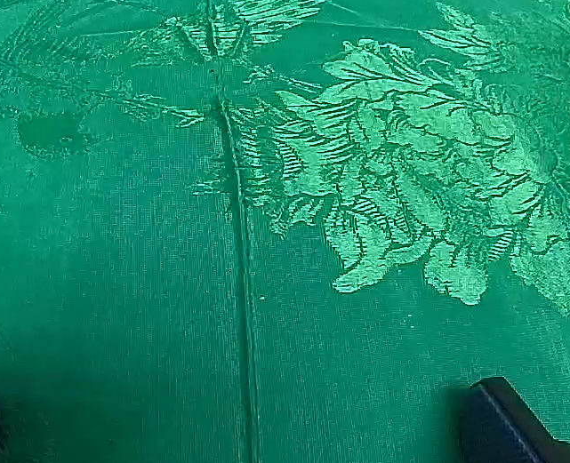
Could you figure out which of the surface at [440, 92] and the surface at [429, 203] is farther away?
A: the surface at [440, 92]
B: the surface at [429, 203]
A
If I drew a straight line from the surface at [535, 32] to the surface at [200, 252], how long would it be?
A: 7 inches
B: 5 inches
A
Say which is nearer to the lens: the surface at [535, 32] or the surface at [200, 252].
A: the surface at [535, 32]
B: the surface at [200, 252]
B
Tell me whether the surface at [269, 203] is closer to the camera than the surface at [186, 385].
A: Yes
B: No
B
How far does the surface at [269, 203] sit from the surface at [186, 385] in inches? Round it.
2 inches.
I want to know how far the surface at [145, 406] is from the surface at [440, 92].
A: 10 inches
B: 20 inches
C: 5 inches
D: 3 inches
C
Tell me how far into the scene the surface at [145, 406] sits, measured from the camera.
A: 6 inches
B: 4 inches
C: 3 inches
B
